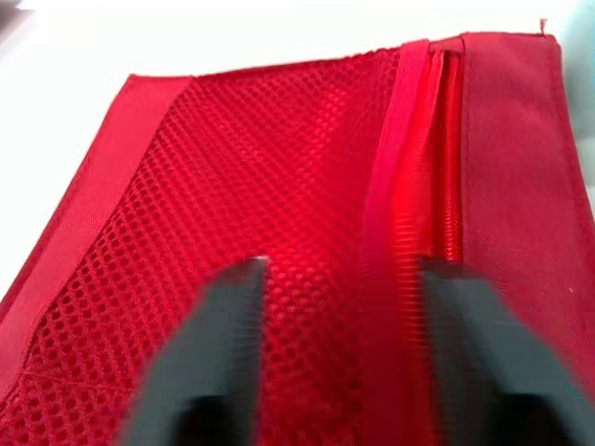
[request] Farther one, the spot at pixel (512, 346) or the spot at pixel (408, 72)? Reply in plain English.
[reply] the spot at pixel (408, 72)
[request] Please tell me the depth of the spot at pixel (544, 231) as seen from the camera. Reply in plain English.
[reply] It's 106 millimeters away.
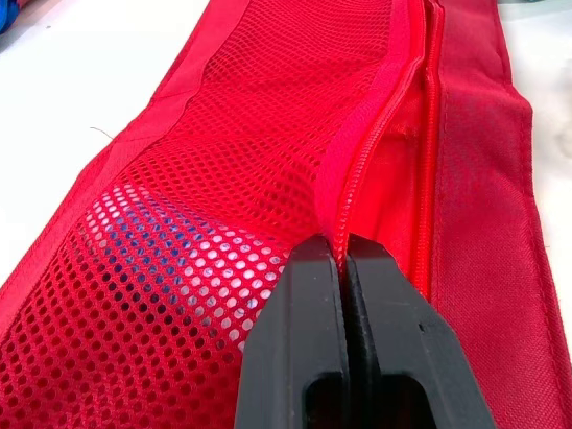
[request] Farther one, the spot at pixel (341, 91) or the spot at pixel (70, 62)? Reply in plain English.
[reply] the spot at pixel (70, 62)
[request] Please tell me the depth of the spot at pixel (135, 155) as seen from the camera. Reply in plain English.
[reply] It's 165 millimeters away.
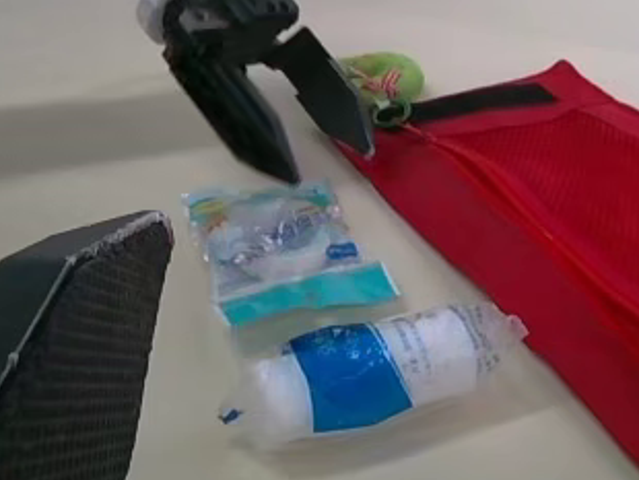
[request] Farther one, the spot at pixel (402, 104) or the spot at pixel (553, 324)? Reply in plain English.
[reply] the spot at pixel (402, 104)
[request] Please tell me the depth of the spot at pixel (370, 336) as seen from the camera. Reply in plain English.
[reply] It's 286 millimeters away.
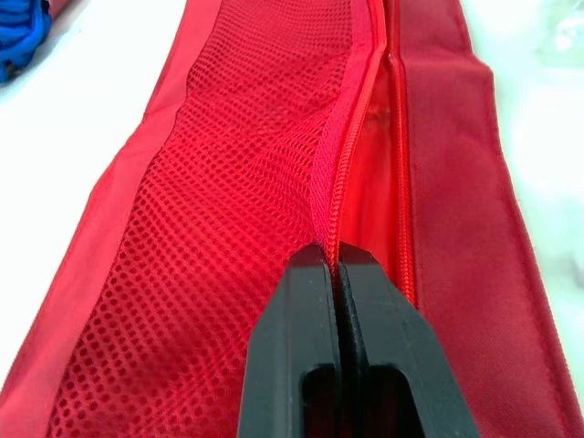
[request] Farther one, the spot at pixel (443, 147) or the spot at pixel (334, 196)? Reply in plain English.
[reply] the spot at pixel (443, 147)
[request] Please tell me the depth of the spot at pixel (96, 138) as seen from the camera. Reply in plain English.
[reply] It's 199 millimeters away.
